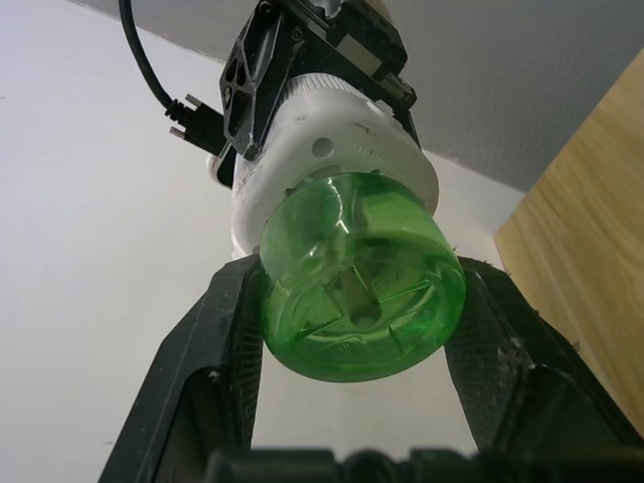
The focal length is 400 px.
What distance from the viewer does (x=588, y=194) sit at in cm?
40.6

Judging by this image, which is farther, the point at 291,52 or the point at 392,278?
the point at 291,52

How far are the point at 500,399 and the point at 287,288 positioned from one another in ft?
0.136

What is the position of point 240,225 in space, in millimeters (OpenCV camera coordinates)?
(-22, -4, 107)

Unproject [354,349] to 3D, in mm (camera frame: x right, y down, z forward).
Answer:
(7, 23, 85)

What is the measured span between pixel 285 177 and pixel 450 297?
0.160 feet

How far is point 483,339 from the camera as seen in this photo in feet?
0.236

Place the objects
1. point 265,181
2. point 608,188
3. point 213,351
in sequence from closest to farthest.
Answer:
1. point 213,351
2. point 265,181
3. point 608,188

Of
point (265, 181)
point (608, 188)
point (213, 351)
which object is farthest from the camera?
point (608, 188)

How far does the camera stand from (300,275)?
7.4 cm

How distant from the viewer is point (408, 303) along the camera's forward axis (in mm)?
80

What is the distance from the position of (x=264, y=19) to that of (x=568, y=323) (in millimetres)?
395

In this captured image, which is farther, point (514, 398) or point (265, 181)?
point (265, 181)

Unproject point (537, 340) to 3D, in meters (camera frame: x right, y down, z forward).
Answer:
(0.035, 0.016, 0.065)

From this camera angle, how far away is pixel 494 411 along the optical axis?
0.068m

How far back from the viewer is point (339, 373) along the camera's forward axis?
86mm

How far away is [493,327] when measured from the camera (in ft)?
0.226

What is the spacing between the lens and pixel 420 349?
0.276 feet

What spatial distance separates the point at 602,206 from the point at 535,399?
401mm

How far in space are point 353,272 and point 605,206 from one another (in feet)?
1.323

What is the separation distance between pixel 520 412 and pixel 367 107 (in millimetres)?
75

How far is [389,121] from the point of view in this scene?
0.335 feet
